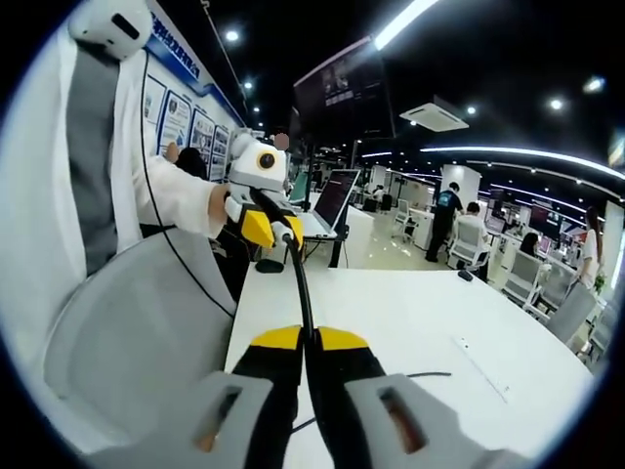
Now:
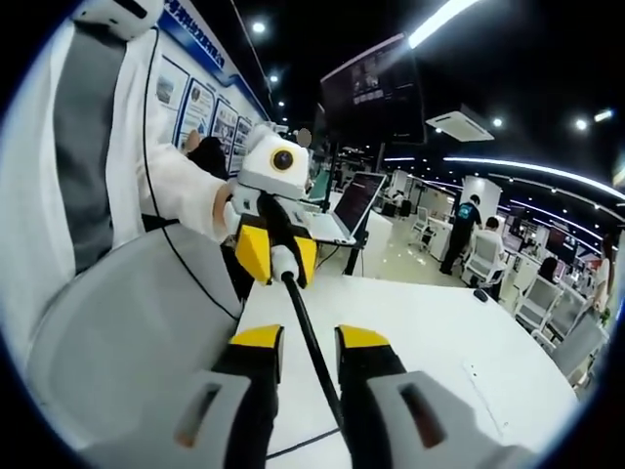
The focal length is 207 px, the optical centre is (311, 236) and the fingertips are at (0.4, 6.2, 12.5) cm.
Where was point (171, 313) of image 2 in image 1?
[174, 311]
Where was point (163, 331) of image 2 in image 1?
[167, 330]
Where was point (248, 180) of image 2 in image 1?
[239, 179]
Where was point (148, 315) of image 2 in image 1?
[154, 314]
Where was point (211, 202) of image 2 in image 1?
[206, 203]
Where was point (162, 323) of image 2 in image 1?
[165, 322]
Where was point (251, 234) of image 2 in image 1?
[254, 215]
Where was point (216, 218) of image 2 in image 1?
[212, 215]
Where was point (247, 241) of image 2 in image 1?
[252, 220]
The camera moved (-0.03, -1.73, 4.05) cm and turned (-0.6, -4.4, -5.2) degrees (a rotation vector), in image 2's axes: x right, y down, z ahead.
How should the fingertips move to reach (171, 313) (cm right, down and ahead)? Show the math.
Same point in image 1: (174, 311)
Lens distortion: significant, but it mostly cancels in the depth
With the camera's turn undone = (174, 311) rotated by (0.6, 4.4, 5.2) degrees = (190, 294)
Disparity in x = 190 - 171 = 19 px
Pixels from centre = 190 - 311 = -121 px
Depth = (focal length × move right - pixels from centre × move ahead) / disparity = (207 × (-0.03) - (-121) × 4.05) / 19 = (-6.21 - (-490.05)) / 19 = 483.84 / 19 = 25.5 cm
Right of the camera ≈ -22.2 cm
Down from the camera ≈ 12.2 cm
From the fingertips = (right, down, depth) - fingertips = (-22.2, 12.2, 25.5) - (0.4, 6.2, 12.5) = (-22.6, 6.0, 13.0) cm
Between the fingers? no
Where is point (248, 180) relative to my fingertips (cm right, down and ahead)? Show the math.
Same point in image 1: (239, 179)
Lens distortion: too large to triangulate
Depth by eye ≈ 21.1 cm
Right of the camera ≈ -6.8 cm
Down from the camera ≈ -6.0 cm
From the fingertips = (right, down, depth) - fingertips = (-6.8, -6.0, 21.1) - (0.4, 6.2, 12.5) = (-7.2, -12.2, 8.6) cm
Between the fingers? no
